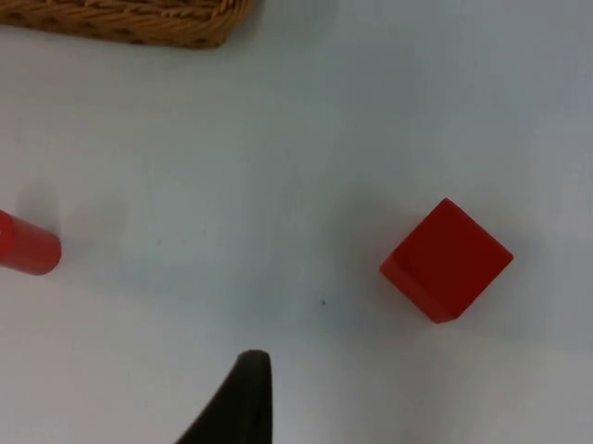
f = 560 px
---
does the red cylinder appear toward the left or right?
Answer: Left.
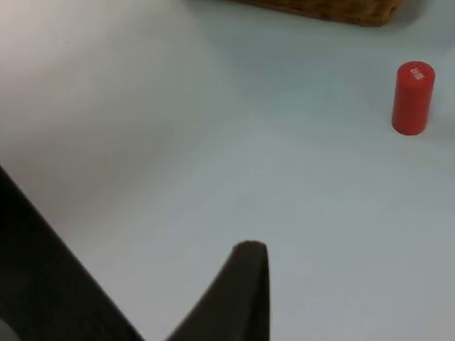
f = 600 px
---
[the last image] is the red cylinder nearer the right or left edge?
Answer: Right.
